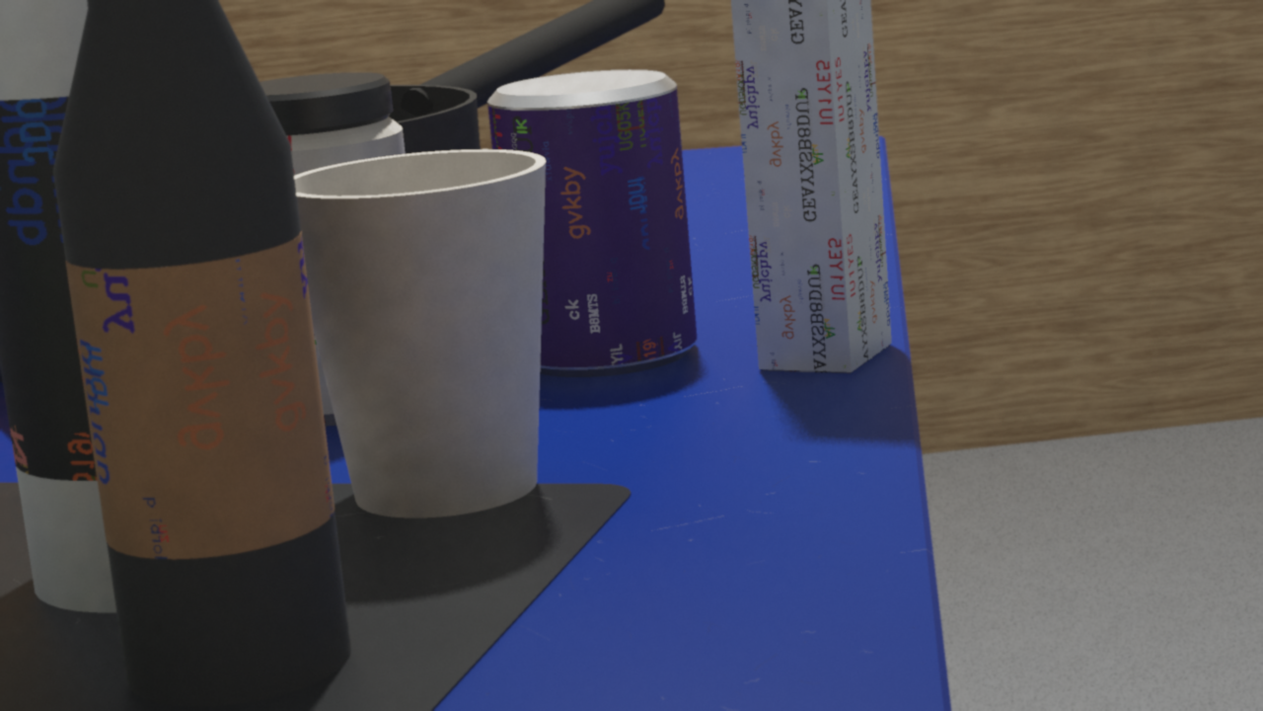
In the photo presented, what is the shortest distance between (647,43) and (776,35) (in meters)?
2.513

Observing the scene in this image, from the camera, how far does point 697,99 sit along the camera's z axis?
11.088 feet

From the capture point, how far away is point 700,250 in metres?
1.143

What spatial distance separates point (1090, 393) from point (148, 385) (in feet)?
10.020

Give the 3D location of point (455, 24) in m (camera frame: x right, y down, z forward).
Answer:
(-0.248, -0.466, 3.325)

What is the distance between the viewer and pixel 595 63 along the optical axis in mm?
3355

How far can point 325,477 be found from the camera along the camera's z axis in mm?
618

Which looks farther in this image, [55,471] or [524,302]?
[524,302]

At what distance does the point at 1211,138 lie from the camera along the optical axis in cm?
346.0

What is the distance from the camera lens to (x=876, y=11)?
132.84 inches

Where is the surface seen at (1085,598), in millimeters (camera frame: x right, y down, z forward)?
(552, 296, 2871)

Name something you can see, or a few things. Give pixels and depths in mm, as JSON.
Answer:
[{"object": "can", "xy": [606, 217], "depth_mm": 896}]

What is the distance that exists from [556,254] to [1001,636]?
196.2cm

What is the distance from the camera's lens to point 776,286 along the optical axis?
2.917 ft

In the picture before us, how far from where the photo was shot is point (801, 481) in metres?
0.757

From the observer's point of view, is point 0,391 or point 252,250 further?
point 0,391

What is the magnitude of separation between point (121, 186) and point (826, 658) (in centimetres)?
21.2

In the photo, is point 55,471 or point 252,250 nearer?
point 252,250
